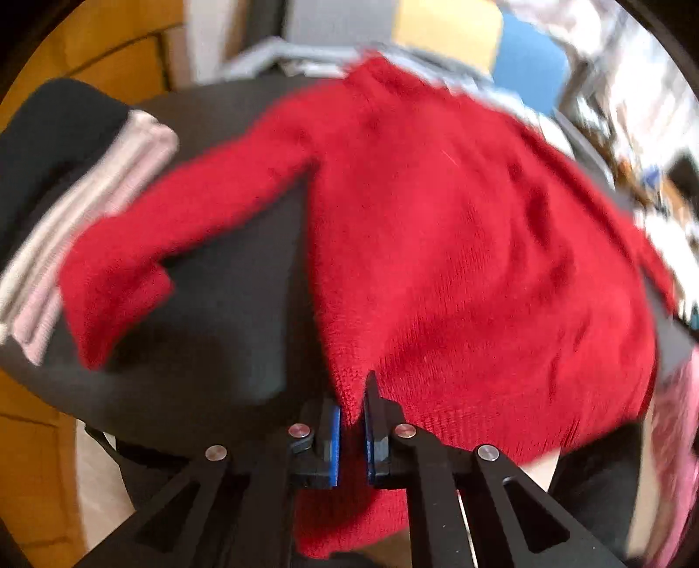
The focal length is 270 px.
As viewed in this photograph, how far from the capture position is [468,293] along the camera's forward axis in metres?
0.145

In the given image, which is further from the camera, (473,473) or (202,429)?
(202,429)

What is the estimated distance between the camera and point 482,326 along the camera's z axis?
14.0cm

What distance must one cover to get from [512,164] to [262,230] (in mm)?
249

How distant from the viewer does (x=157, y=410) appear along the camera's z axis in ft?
0.355

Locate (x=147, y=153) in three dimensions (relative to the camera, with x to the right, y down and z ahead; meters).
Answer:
(-0.201, -0.152, 0.179)

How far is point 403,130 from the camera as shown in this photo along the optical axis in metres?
0.198

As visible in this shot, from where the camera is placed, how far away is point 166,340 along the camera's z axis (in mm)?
126

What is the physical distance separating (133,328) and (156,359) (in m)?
0.030

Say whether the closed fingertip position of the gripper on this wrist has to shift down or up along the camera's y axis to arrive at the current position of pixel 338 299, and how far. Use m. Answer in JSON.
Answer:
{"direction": "up", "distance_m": 0.038}

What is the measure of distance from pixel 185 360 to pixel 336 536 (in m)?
0.116

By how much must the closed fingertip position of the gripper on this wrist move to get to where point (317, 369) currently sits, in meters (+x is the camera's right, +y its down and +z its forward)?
(-0.015, -0.003, 0.000)

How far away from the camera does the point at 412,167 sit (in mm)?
174

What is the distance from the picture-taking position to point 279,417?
0.385 ft

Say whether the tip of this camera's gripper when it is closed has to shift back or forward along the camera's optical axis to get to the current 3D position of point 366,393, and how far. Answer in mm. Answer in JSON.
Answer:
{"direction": "back", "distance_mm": 31}

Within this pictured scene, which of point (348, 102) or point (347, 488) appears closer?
point (347, 488)

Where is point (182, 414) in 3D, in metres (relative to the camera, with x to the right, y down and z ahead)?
(-0.084, 0.055, 0.110)

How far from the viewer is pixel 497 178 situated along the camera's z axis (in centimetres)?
19.5

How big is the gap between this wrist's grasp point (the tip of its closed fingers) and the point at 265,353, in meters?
0.043

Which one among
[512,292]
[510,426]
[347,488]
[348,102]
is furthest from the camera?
[348,102]

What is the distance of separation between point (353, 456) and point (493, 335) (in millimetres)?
101

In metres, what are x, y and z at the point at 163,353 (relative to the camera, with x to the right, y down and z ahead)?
(-0.103, 0.026, 0.122)

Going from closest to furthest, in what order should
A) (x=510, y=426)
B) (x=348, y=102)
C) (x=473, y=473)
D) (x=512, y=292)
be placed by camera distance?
(x=473, y=473)
(x=510, y=426)
(x=512, y=292)
(x=348, y=102)

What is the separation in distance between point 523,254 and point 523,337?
6.5cm

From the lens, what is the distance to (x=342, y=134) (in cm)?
19.6

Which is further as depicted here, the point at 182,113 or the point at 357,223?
the point at 182,113

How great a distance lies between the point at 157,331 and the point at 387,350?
0.129 meters
